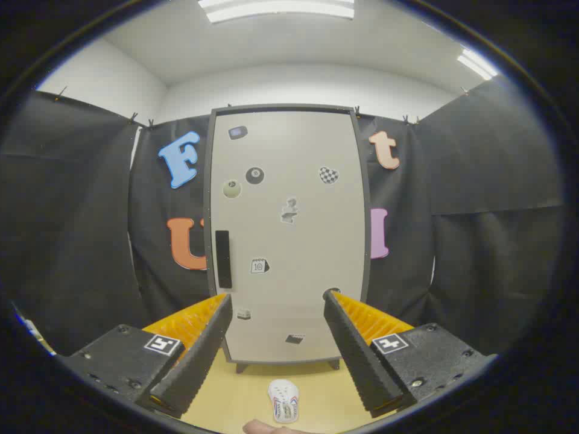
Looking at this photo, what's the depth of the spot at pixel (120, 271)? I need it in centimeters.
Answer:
70
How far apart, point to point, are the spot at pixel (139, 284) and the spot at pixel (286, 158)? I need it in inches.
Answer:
45
